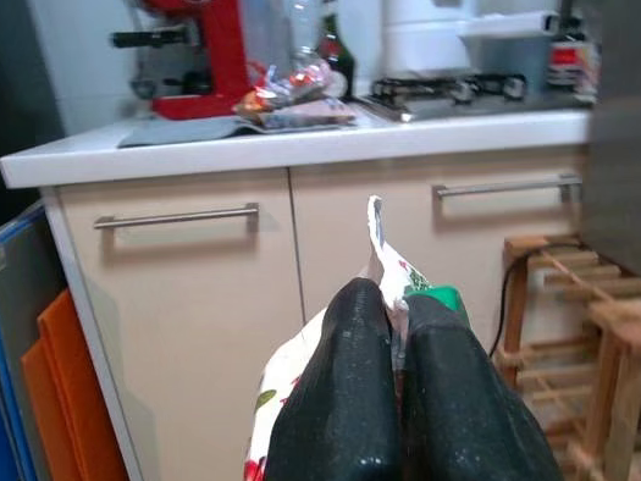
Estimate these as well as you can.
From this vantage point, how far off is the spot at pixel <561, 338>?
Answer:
~749 mm
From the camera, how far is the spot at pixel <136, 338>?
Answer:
~702 mm
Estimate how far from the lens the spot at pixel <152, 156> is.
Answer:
~613 mm
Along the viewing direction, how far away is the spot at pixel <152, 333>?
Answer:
~702 mm
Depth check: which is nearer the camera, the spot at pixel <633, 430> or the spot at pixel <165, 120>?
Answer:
the spot at pixel <633, 430>
